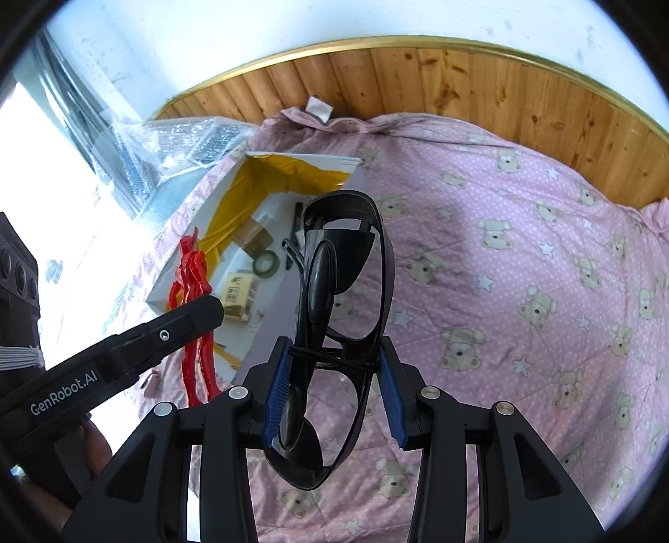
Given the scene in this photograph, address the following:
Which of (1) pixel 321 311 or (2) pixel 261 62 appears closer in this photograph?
(1) pixel 321 311

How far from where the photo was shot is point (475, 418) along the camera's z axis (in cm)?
6.4

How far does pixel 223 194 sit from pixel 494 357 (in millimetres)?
473

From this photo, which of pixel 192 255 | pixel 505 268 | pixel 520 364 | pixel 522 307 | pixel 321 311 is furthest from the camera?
pixel 505 268

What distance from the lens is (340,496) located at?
9.26 inches

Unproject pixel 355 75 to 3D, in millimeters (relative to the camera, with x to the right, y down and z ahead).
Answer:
(49, -406, 402)

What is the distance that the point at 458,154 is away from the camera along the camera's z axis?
1.286 ft

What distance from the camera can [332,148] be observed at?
525 millimetres

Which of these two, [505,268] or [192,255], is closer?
[192,255]

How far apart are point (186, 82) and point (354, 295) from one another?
0.892 metres

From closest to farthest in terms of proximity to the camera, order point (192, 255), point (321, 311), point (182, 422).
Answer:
point (182, 422), point (321, 311), point (192, 255)

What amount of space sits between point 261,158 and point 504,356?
1.541ft

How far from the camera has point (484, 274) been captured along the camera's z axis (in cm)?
31.3

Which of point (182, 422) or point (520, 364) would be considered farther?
point (520, 364)

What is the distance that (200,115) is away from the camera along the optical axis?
725mm

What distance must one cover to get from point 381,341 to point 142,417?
0.550m

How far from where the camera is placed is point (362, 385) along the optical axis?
0.111 metres

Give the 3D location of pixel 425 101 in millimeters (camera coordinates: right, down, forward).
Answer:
(181, -339, 388)

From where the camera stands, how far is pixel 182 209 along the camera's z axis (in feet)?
1.845

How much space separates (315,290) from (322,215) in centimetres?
4.1

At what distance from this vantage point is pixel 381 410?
0.279 meters

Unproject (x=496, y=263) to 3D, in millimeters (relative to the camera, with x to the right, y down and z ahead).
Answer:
(237, -19, 314)
